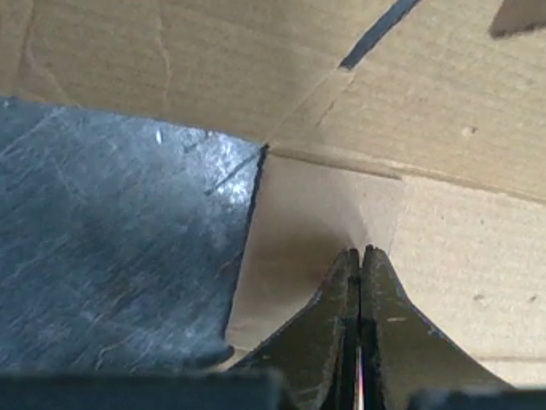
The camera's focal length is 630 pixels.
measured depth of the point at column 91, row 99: 125 millimeters
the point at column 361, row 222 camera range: 153 millimeters
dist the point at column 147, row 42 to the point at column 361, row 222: 66 millimeters
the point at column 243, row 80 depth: 129 millimeters
